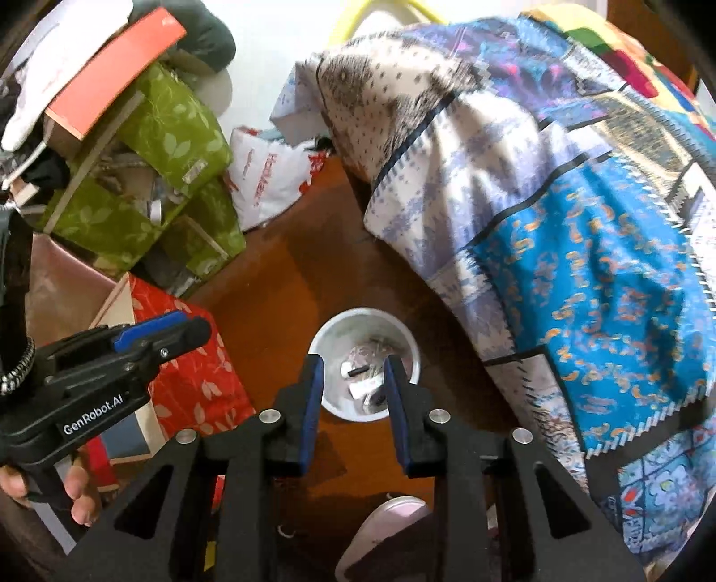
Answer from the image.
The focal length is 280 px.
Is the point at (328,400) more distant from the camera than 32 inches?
no

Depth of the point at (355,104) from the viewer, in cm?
I'd say 26.2 centimeters.

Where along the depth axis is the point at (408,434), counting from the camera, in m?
0.073 meters or so.

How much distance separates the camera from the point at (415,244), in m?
Close to 0.283 meters.

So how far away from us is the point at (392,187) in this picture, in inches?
I'd say 9.9 inches.

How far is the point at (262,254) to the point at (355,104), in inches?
I'd say 23.6 inches.

